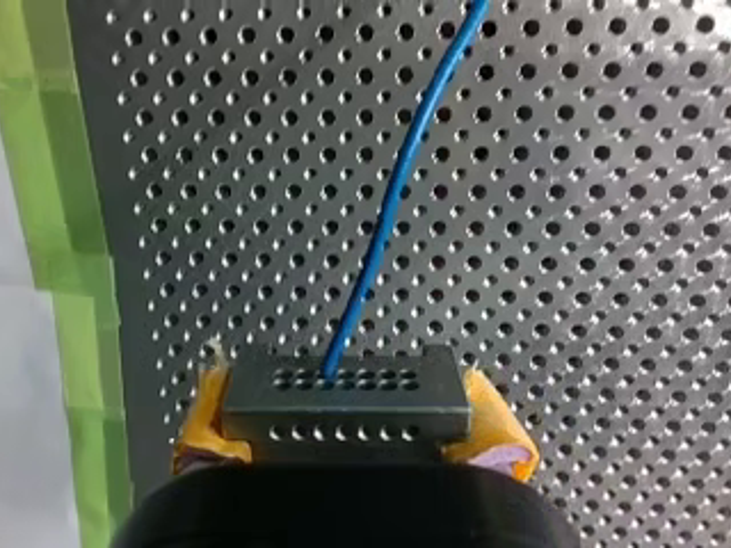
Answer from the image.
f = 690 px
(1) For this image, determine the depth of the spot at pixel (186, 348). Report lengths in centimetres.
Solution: 42.1 cm
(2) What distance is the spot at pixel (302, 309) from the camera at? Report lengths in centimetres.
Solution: 40.6 cm
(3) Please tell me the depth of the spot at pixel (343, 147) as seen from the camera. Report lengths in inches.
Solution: 14.5 in
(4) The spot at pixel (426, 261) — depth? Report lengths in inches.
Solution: 15.3 in
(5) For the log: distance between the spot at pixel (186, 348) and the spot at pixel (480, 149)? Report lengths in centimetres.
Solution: 21.2 cm
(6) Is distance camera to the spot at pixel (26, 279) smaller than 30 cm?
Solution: no
